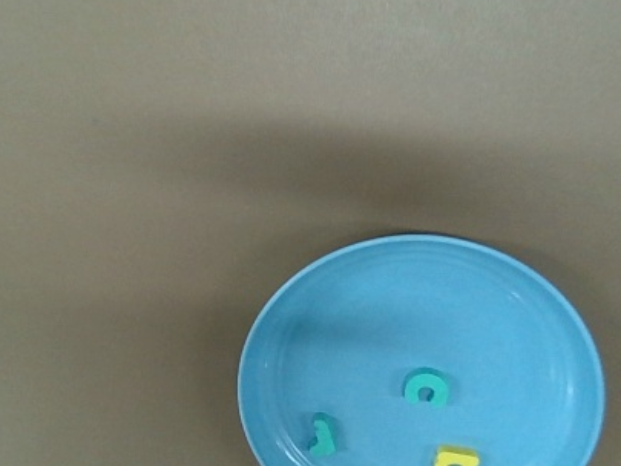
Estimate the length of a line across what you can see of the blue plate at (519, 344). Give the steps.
True size ≈ 19.7 cm
Edges: (242, 419), (600, 361)
Size in pixels = √((600 − 242)² + (419 − 361)²) = 363 px
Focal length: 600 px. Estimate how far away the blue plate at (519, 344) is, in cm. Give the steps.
Distance = focal length × true size / size in pixels = 600 × 19.7 / 363 = 32.6 cm
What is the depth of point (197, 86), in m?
0.315
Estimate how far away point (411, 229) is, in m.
0.323
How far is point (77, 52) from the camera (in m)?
0.320
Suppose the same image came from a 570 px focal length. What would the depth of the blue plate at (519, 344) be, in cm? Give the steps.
Distance = focal length × true size / size in pixels = 570 × 19.7 / 363 = 30.9 cm
